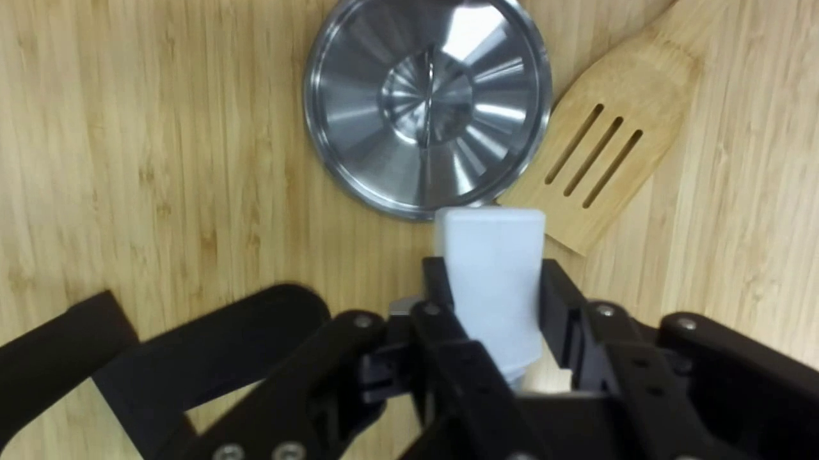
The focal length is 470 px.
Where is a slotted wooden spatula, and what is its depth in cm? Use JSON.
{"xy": [621, 137], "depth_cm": 23.3}
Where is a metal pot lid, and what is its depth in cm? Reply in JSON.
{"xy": [427, 106], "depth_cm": 23.4}
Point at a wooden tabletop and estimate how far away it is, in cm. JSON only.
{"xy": [191, 165], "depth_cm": 24.9}
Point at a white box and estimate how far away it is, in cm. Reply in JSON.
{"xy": [494, 290], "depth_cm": 15.7}
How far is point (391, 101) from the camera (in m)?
0.235
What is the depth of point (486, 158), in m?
0.239
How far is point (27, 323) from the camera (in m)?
0.271
